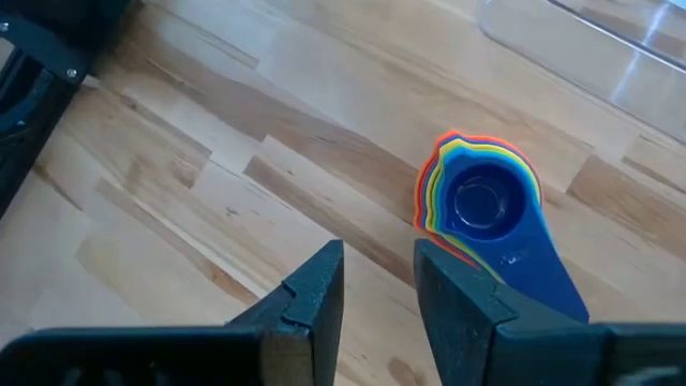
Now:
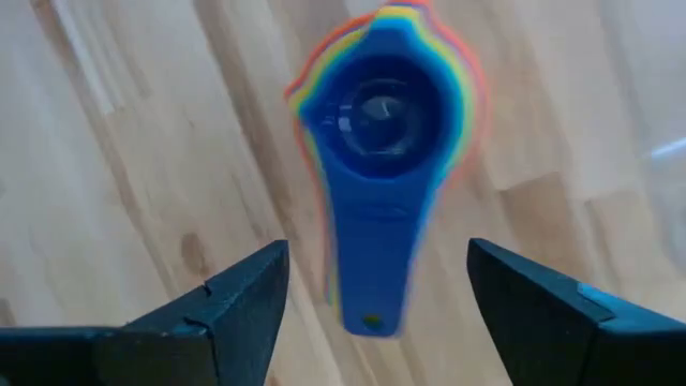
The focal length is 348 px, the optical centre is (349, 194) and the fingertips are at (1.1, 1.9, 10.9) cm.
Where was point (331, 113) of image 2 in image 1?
[454, 217]
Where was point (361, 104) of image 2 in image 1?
[466, 202]
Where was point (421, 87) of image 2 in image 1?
[492, 171]
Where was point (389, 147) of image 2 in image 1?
[498, 212]
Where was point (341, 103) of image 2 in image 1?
[455, 210]
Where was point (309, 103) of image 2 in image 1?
[439, 220]
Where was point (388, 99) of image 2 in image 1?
[478, 189]
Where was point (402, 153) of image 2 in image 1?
[505, 209]
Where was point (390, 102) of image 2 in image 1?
[480, 190]
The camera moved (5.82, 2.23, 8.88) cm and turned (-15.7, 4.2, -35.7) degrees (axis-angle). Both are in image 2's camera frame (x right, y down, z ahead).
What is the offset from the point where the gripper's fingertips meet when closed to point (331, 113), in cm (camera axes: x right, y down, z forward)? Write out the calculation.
Match in image 1: (454, 217)
Lens distortion: small
Corrected for the turn = (454, 217) rotated by (15.7, -4.2, 35.7) degrees = (424, 176)
Shift in x = 424 - 331 = 93 px
Pixels from centre = 424 - 349 = 75 px
Depth = (focal length × move right - pixels from centre × move ahead) / shift = (348 × 5.82 - 75 × 8.88) / 93 = (2025.36 - 666) / 93 = 1359.36 / 93 = 14.6 cm
Right of the camera = (x - centre x) × depth / focal length = (331 - 349) × 14.6 / 348 = -0.8 cm
Down from the camera = (y - centre y) × depth / focal length = (113 - 194) × 14.6 / 348 = -3.4 cm
From the fingertips = (right, down, depth) - fingertips = (-0.8, -3.4, 14.6) - (1.1, 1.9, 10.9) = (-1.9, -5.3, 3.7) cm
Between the fingers? no
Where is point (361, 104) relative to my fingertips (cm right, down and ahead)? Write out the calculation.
Match in image 1: (466, 202)
Lens distortion: small
Corrected for the turn = (466, 202) rotated by (15.7, -4.2, 35.7) degrees = (443, 171)
Shift in x = 443 - 361 = 82 px
Pixels from centre = 443 - 349 = 94 px
Depth = (focal length × move right - pixels from centre × move ahead) / shift = (348 × 5.82 - 94 × 8.88) / 82 = (2025.36 - 834.72) / 82 = 1190.64 / 82 = 14.5 cm
Right of the camera = (x - centre x) × depth / focal length = (361 - 349) × 14.5 / 348 = 0.5 cm
Down from the camera = (y - centre y) × depth / focal length = (104 - 194) × 14.5 / 348 = -3.8 cm
From the fingertips = (right, down, depth) - fingertips = (0.5, -3.8, 14.5) - (1.1, 1.9, 10.9) = (-0.6, -5.7, 3.6) cm
Between the fingers? no
